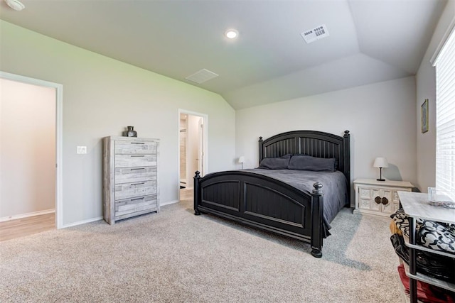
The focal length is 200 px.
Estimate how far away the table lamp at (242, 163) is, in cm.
546.9
